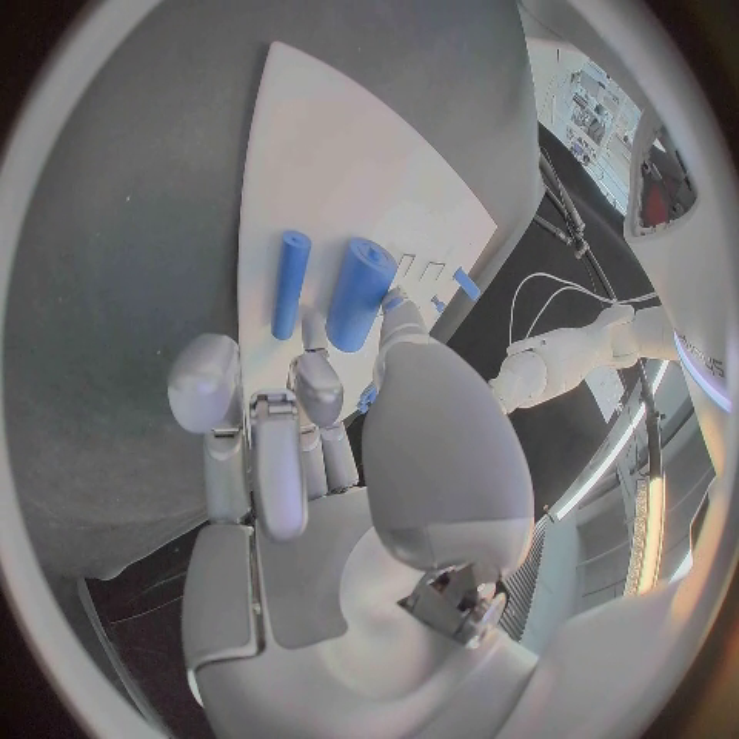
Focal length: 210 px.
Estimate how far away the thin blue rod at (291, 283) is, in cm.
9.9
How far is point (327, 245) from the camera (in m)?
0.113
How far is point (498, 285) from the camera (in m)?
0.642
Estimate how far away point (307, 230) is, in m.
0.097
